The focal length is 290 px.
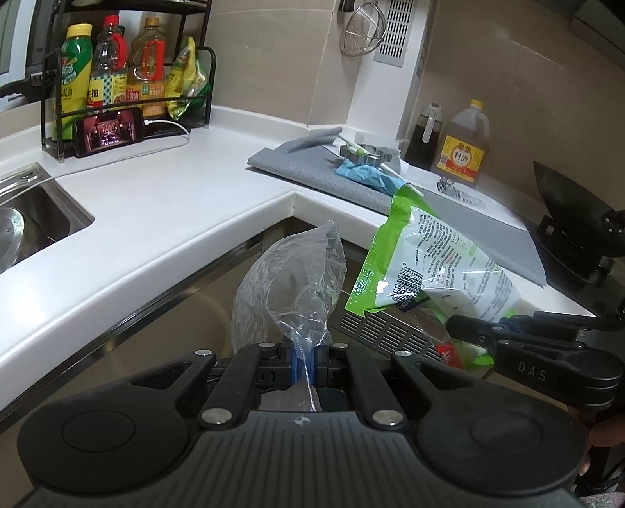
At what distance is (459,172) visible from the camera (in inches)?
26.97

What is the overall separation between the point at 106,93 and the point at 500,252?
74.5cm

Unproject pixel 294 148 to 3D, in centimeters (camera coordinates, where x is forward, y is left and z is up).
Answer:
(53.3, 1.9, 21.4)

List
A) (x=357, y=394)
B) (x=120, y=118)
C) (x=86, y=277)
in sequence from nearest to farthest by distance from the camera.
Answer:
(x=357, y=394) → (x=86, y=277) → (x=120, y=118)

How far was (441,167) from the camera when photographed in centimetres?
70.8

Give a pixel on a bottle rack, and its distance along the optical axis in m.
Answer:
(128, 83), 0.442 m

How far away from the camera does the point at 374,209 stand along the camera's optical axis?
1.293 ft

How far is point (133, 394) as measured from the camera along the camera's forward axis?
6.1 centimetres

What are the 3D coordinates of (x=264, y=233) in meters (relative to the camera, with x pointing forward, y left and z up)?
(0.396, 0.055, 0.036)

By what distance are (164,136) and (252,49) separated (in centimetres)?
29.5

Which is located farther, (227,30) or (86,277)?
(227,30)

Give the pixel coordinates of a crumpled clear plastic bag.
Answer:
(288,281)

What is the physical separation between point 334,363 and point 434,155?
2.553ft

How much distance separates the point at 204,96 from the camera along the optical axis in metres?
0.602

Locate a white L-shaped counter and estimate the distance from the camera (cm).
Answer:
[165,219], 28.3 cm

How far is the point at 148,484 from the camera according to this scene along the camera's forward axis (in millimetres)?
34

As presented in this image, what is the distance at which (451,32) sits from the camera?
1.997 ft

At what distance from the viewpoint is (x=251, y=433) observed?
53 millimetres

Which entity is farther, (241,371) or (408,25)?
(408,25)

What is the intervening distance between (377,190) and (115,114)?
51.8 centimetres
